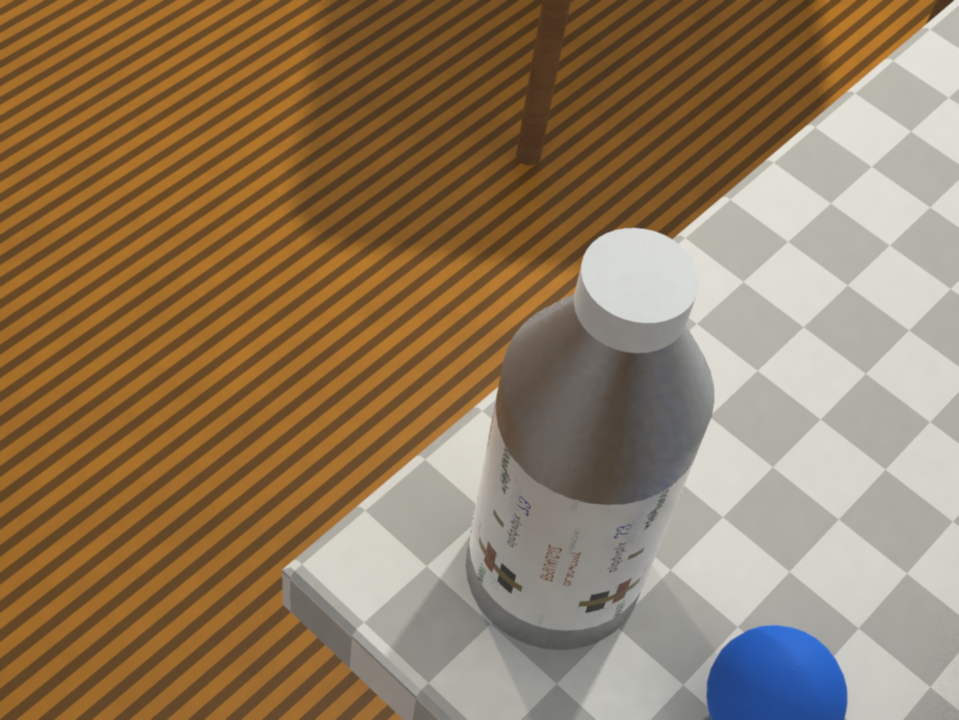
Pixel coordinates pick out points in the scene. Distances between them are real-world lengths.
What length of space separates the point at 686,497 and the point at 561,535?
110mm

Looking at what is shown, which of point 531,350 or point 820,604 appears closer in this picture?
point 531,350

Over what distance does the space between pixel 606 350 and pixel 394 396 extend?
1.150 metres

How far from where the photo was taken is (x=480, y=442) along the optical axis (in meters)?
0.553

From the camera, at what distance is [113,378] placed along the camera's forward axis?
1527mm

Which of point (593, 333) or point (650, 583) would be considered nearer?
point (593, 333)

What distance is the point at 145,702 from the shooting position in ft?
4.416

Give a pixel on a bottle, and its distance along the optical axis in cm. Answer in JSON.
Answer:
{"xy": [590, 446], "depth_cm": 41.5}

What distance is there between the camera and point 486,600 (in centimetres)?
50.8

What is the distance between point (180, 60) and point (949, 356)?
1.330 meters

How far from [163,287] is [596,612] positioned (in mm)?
1169

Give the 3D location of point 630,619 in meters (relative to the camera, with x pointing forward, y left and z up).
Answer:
(0.519, -0.050, -0.086)

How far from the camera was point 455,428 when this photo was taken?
555 mm

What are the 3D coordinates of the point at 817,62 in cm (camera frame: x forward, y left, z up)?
(187.1, -40.2, 35.3)

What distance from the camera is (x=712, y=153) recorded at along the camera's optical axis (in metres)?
1.772

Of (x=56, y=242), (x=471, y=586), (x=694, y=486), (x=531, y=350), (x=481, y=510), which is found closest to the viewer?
(x=531, y=350)

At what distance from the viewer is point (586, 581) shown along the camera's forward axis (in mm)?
470

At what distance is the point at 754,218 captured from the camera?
624 millimetres
